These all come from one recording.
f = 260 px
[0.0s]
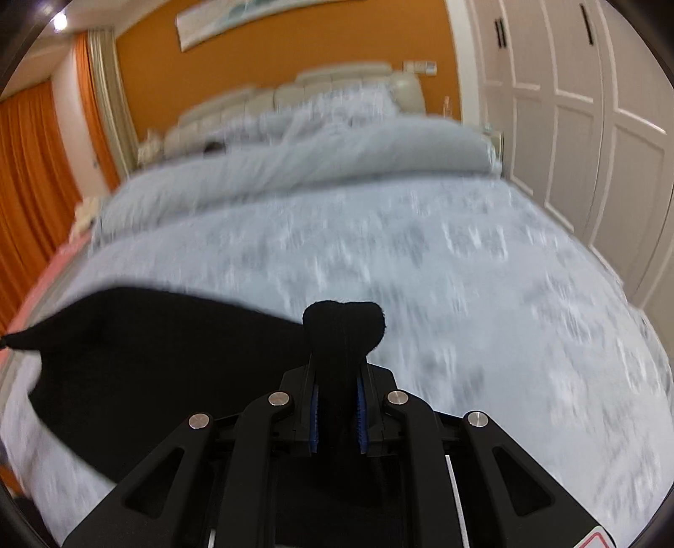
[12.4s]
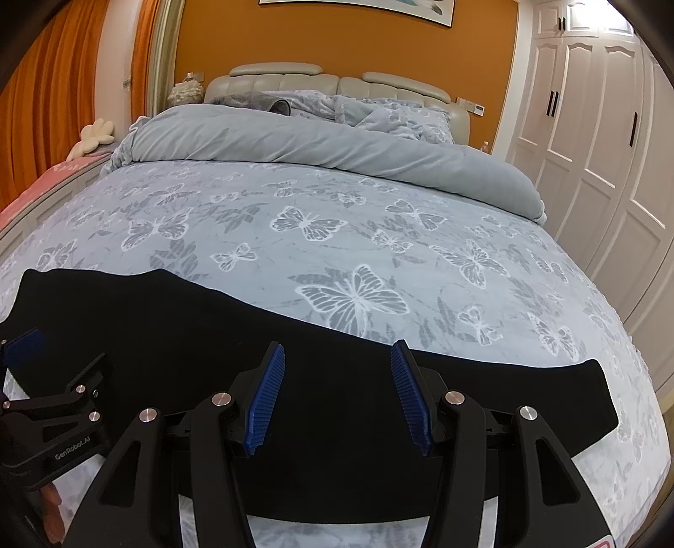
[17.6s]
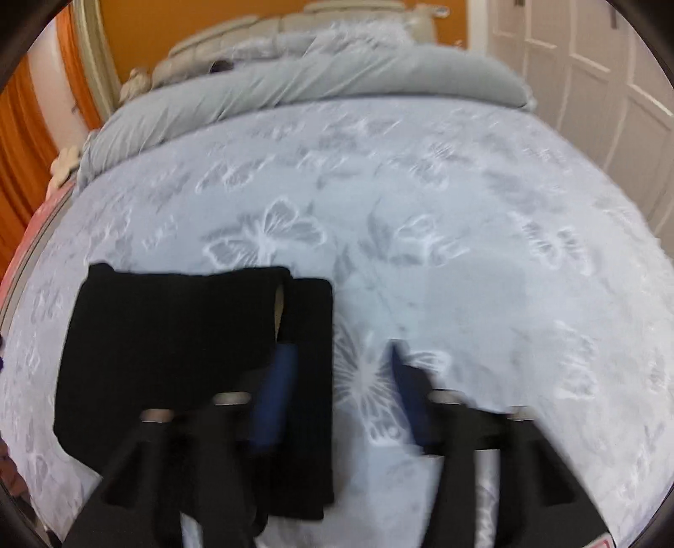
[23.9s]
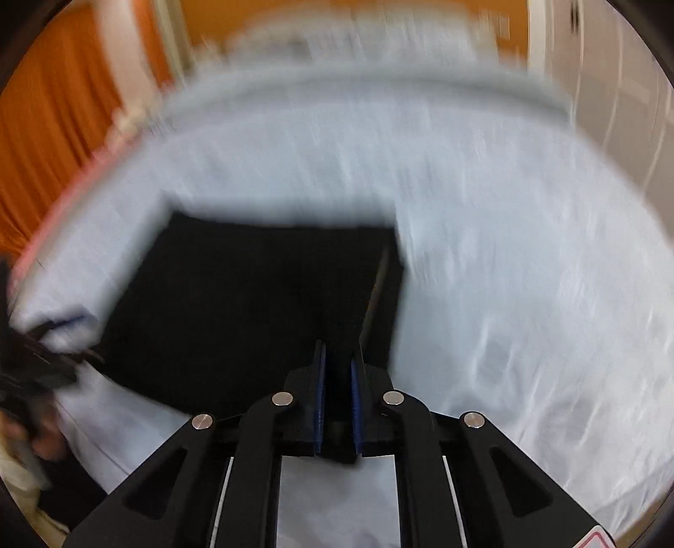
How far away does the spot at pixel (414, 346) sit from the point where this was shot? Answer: Its depth is about 18.3 cm.
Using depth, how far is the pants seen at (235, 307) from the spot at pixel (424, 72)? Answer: I get 86.5 cm.
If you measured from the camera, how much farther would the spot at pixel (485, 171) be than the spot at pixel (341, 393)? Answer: Depth difference is 18.3 cm.
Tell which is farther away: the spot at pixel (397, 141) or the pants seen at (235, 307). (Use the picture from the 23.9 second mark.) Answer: The spot at pixel (397, 141), I'd say.
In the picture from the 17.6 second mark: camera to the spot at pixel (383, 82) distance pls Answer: Depth: 55.1 cm.
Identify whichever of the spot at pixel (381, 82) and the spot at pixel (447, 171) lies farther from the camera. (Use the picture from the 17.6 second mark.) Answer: The spot at pixel (381, 82) is the farther one.
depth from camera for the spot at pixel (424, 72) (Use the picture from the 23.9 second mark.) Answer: Around 58.8 cm.
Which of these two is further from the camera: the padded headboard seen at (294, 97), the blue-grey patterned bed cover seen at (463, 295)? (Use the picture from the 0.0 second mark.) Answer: Looks like the padded headboard.
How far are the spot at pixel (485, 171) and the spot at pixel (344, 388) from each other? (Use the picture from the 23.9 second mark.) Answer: They're about 33.7 cm apart.
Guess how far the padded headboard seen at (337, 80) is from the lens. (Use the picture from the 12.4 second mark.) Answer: Somewhere near 135.3 cm.
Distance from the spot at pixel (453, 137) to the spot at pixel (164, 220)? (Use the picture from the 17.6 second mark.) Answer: approx 51.8 cm
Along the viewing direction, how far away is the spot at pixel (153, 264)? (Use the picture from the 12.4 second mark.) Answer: 32.5 cm from the camera.
